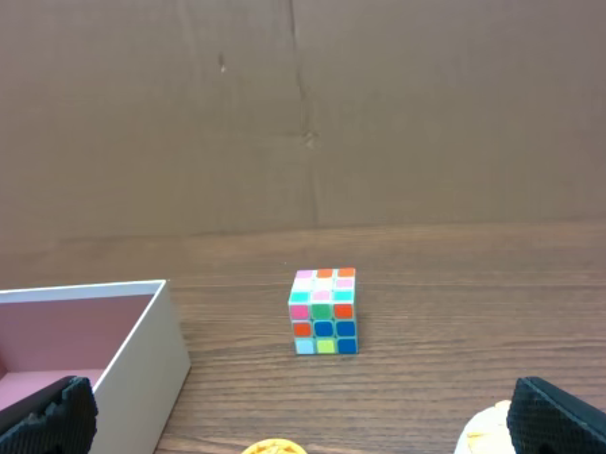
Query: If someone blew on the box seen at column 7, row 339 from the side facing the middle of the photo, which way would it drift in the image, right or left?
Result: left
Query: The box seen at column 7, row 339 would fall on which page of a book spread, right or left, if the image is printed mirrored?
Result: right
